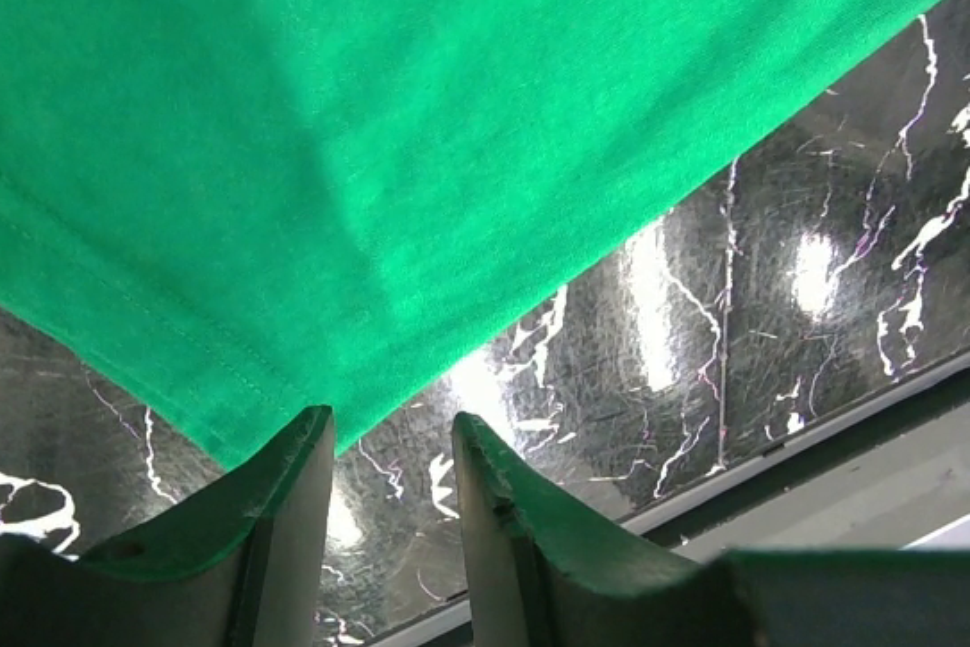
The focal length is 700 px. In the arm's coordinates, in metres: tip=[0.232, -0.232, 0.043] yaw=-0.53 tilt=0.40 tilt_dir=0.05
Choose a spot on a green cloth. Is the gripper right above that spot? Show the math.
Green cloth: pixel (268, 151)
Going straight down, the gripper lands at: (354, 346)
Gap right in the picture ≈ -0.016 m
Gap up in the picture ≈ 0.052 m
Picture right, in the arm's axes = (cos(yaw), sin(yaw)) = (cos(-0.53), sin(-0.53)) = (0.863, -0.506)
Picture up, in the arm's axes = (-sin(yaw), cos(yaw)) = (0.506, 0.863)
Move = gap right × picture right + gap up × picture up = -0.016 × (0.863, -0.506) + 0.052 × (0.506, 0.863) = (0.013, 0.053) m
Target = tip + move = (0.232, -0.232) + (0.013, 0.053) = (0.245, -0.179) m
Distance to move = √(0.013² + 0.053²) = 0.055 m
Lined up (within 0.02 m)? 0.055 ≥ 0.02, so no
